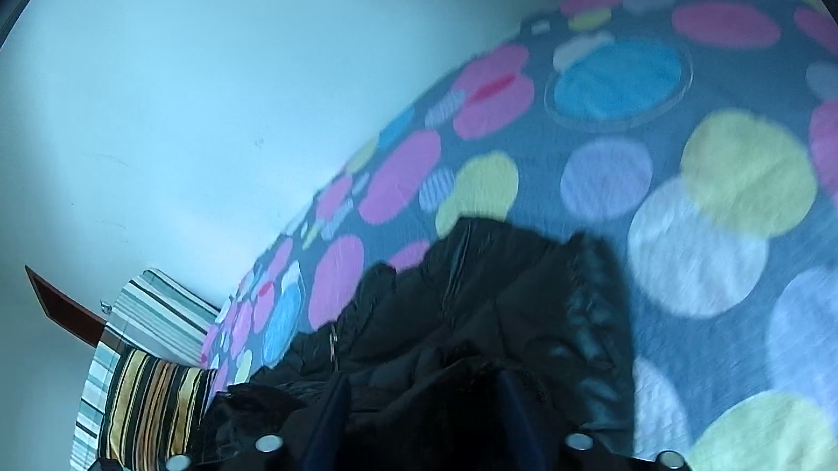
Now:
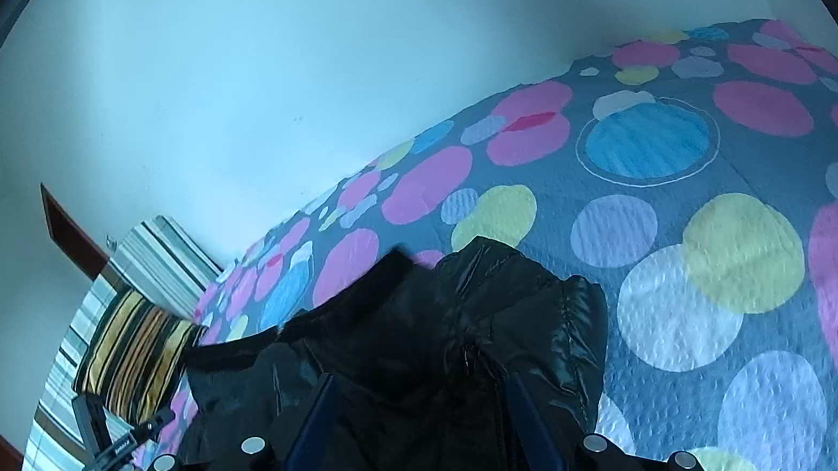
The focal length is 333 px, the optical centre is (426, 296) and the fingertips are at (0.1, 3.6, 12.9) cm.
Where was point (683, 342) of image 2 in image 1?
[710, 281]
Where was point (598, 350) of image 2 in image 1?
[621, 311]
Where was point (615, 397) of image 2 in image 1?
[651, 359]
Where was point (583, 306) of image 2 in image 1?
[594, 265]
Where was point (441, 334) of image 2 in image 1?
[444, 327]
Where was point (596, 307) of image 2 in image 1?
[608, 264]
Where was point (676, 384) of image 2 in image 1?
[714, 330]
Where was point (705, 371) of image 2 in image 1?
[742, 309]
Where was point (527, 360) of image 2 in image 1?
[546, 339]
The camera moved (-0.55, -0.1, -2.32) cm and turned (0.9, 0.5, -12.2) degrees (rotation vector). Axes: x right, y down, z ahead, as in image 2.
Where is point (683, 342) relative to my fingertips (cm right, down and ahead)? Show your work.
Same point in image 1: (710, 281)
Lens distortion: too large to triangulate
Depth ≈ 14.5 cm
Right of the camera ≈ 14.5 cm
Down from the camera ≈ 2.6 cm
Offset = (right, down, depth) − fingertips = (14.5, 2.6, 14.5) − (0.1, 3.6, 12.9) = (14.4, -1.0, 1.6) cm
If I closed now, would that point be between the fingertips? no
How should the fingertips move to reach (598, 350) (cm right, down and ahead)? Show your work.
Same point in image 1: (621, 311)
Lens distortion: too large to triangulate
Depth ≈ 15.8 cm
Right of the camera ≈ 9.1 cm
Down from the camera ≈ 2.9 cm
Offset = (right, down, depth) − fingertips = (9.1, 2.9, 15.8) − (0.1, 3.6, 12.9) = (9.0, -0.7, 2.9) cm
If I closed now, would that point be between the fingertips? no
